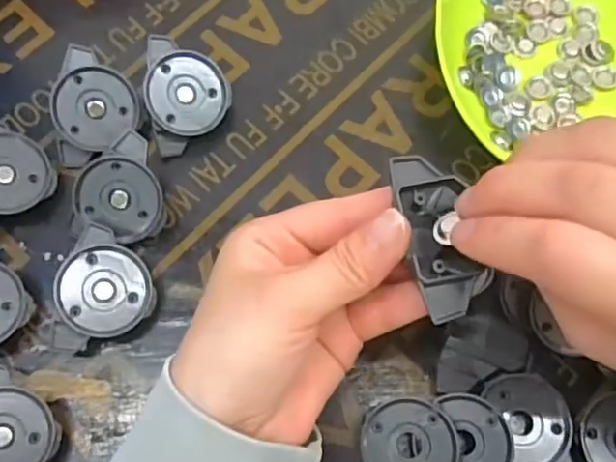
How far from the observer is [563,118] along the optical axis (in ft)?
1.062

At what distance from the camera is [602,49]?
0.340 m

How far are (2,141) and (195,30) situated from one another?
0.122 m

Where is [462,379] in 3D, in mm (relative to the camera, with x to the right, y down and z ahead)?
(71, 69, 280)

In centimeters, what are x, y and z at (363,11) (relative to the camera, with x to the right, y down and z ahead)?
(3.2, -12.8, 35.5)

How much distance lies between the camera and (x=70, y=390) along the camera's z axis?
0.286 m

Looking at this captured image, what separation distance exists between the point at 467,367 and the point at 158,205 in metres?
0.167

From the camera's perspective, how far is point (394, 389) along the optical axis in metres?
0.280

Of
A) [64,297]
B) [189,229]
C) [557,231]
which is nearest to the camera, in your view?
[557,231]

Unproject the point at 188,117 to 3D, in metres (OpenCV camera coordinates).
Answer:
(-0.063, -0.059, 0.317)

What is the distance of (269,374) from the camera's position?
0.206 m

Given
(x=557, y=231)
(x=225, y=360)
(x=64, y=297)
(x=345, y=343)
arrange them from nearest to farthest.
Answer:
1. (x=557, y=231)
2. (x=225, y=360)
3. (x=345, y=343)
4. (x=64, y=297)

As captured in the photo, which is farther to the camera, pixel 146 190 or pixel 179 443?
pixel 146 190

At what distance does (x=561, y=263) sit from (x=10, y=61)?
1.041ft

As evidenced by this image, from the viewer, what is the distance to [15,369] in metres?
0.287

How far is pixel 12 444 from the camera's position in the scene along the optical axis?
261 mm

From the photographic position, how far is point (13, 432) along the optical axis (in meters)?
0.263

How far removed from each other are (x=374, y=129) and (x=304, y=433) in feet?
0.561

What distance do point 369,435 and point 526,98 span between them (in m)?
0.195

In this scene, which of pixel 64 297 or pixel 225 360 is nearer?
pixel 225 360

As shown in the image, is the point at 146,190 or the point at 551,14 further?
the point at 551,14

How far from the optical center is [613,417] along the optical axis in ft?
0.908

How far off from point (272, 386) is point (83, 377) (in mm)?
122
